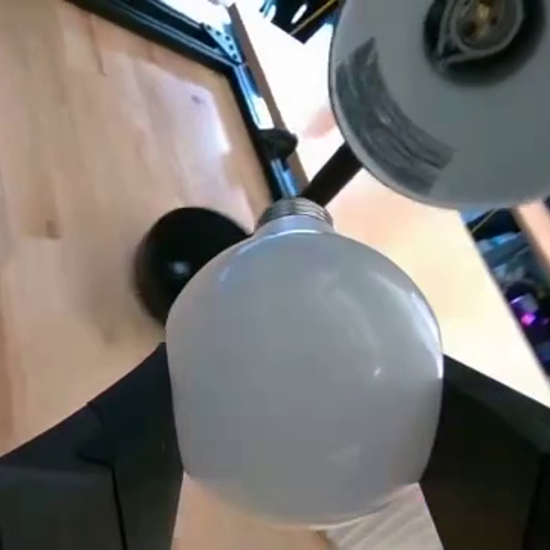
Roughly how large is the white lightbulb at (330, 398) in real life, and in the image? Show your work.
Physical span ≈ 5.2 cm
Endpoints: (186, 287), (423, 471)
Apparent span = √((423 - 186)² + (471 - 287)²) = 300 px
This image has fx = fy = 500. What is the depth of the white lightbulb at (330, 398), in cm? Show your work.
Distance = focal length · physical span / apparent span = 500 · 5.2 / 300 = 8.7 cm
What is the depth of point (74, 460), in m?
0.06
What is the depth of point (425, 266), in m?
1.01
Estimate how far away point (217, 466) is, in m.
0.08
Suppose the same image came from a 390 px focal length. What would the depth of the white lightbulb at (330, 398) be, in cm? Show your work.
Distance = focal length · physical span / apparent span = 390 · 5.2 / 300 = 6.8 cm
